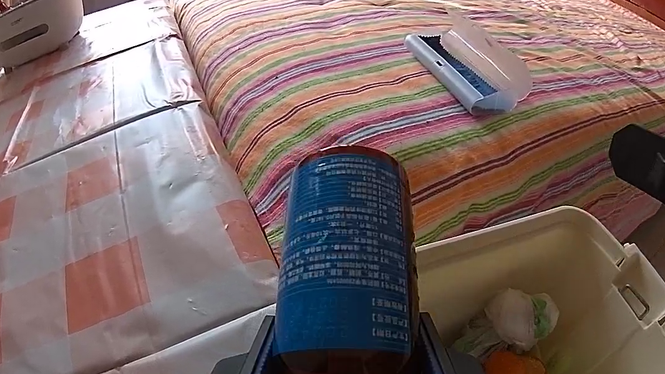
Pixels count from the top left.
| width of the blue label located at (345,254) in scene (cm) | 3.7 |
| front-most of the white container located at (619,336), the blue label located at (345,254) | blue label |
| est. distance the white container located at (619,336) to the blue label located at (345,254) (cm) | 24.9 |
